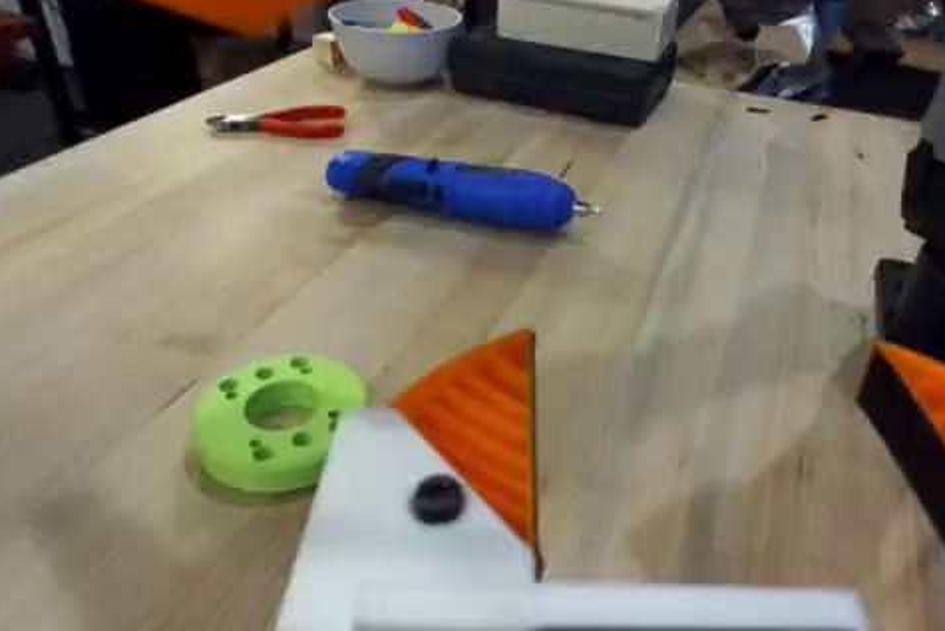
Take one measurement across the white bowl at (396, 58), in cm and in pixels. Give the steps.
Physical size: about 12.1 cm
Edge pixels: (339, 41), (448, 41)
Size in the image = 448 - 339 = 109 px
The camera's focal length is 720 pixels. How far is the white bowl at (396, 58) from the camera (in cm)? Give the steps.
Distance from the camera = focal length * physical size / size in the image = 720 * 12.1 / 109 = 79.9 cm
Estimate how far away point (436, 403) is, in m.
0.162
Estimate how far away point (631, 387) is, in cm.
43.9
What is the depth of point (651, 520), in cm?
35.7
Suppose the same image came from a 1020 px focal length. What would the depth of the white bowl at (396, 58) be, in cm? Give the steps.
Distance from the camera = focal length * physical size / size in the image = 1020 * 12.1 / 109 = 113.2 cm
